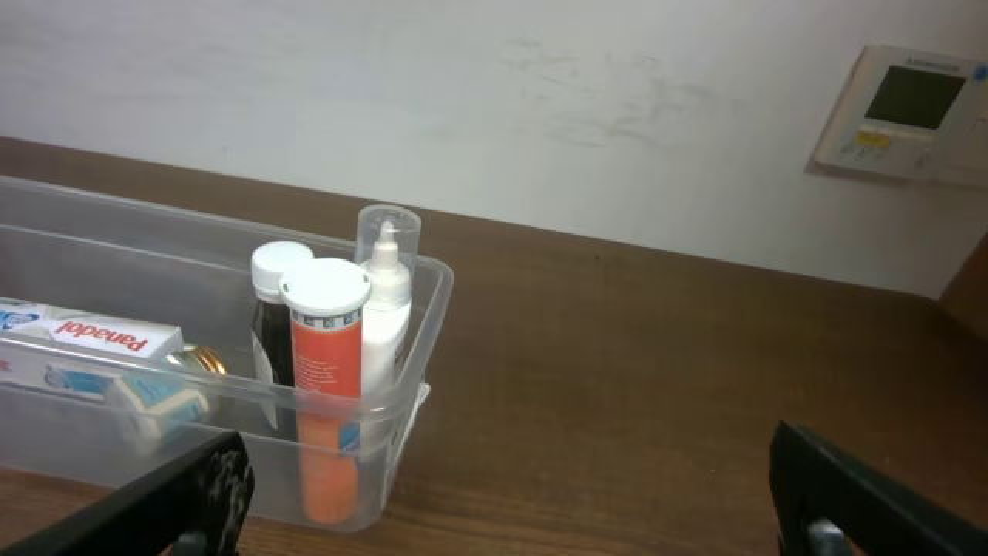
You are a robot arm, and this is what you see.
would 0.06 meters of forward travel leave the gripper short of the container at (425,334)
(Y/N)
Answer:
Y
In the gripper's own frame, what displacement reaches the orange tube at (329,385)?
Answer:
0.066 meters to the left / 0.054 meters down / 0.094 meters forward
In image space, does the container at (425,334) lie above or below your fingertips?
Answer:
above
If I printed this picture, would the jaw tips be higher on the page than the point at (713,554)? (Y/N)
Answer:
Y
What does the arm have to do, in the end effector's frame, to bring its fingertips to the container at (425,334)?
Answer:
0.033 meters to the left / 0.059 meters down / 0.144 meters forward
